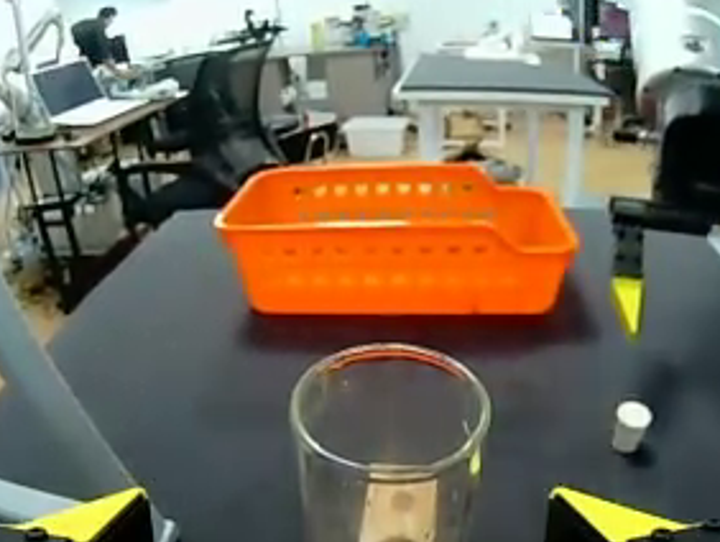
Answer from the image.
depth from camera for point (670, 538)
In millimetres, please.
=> About 68 mm.
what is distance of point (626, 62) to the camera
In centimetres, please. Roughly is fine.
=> About 395 cm.
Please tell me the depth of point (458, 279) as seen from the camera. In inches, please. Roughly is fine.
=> About 17 in.
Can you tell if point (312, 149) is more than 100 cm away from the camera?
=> Yes.
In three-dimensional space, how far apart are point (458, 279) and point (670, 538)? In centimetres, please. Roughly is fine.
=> About 36 cm.
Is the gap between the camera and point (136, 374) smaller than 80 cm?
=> Yes.
